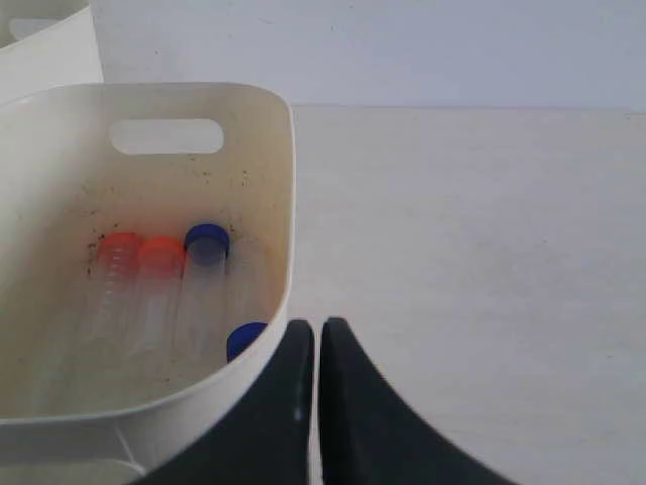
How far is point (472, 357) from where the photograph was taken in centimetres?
33.6

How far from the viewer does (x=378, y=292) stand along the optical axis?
383 mm

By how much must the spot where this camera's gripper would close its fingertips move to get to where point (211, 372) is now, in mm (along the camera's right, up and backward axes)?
(-69, -64, -198)

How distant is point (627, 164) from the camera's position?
21.39 inches

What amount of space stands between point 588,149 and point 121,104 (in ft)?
1.63

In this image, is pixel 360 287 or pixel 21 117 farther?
pixel 360 287

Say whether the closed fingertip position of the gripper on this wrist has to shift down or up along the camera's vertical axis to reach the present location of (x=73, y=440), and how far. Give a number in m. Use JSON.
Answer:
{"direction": "down", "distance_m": 0.032}

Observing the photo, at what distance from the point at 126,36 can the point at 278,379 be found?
645 mm

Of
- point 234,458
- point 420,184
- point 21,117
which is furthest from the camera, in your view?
point 420,184

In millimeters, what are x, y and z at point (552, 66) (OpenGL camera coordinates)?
(285, 192, -620)

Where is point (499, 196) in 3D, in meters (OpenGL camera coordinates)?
(0.175, 0.025, -0.491)

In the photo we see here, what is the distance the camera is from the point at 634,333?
350mm

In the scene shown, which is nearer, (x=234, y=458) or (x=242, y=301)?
(x=234, y=458)

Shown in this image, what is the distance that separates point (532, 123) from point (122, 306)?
0.52m

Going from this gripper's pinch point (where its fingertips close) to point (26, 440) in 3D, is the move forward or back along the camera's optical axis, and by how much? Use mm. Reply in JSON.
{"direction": "forward", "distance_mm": 27}

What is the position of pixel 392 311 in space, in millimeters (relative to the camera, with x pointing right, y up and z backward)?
(52, -67, -368)

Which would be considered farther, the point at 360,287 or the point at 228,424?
the point at 360,287

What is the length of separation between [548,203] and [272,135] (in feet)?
0.97

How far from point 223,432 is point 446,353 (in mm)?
291

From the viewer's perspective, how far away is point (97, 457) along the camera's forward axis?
155 millimetres

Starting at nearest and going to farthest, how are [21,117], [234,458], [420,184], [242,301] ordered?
[234,458] < [21,117] < [242,301] < [420,184]

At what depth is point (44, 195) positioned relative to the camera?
34.0 cm

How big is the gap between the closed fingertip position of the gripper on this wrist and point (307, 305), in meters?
0.25

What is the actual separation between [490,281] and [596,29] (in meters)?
0.39

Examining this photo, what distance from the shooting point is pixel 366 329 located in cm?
35.4

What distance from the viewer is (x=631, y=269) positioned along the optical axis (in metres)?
0.41

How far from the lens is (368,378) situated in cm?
8.8
